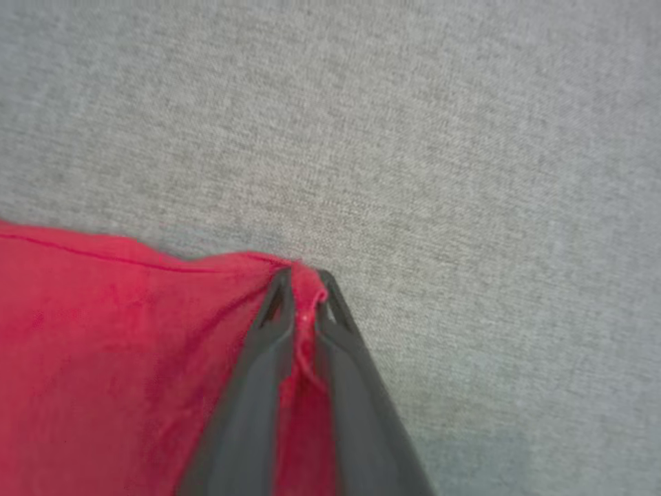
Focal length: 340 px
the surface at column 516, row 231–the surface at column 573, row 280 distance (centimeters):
3
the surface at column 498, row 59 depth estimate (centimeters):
12
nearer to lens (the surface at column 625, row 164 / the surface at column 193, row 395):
surface at column 193, row 395
